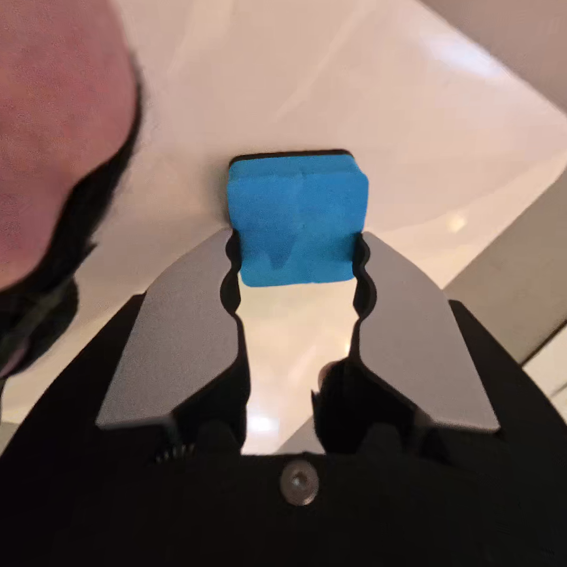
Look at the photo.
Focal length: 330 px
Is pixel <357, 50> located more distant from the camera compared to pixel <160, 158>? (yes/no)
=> no
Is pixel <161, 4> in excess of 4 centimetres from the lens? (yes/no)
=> yes
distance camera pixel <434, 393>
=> 6.8 centimetres
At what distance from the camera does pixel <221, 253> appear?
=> 11.0 centimetres
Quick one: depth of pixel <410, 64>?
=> 10.2 centimetres
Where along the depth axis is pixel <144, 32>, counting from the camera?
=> 9.6 centimetres
